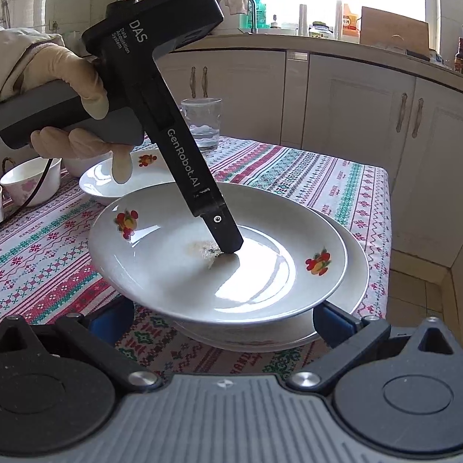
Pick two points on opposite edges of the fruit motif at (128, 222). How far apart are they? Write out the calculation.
Real span ≈ 1.5 cm
Edges: (116, 215), (136, 228)
Apparent span = √((136 - 116)² + (228 - 215)²) = 24 px
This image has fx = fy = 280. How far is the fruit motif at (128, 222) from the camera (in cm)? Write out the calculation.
Depth = focal length · real span / apparent span = 280 · 1.5 / 24 = 17.5 cm
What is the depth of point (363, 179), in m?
0.412
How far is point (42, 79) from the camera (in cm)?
14.4
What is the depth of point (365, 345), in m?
0.070
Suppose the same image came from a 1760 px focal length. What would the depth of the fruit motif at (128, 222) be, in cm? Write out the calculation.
Depth = focal length · real span / apparent span = 1760 · 1.5 / 24 = 110.0 cm
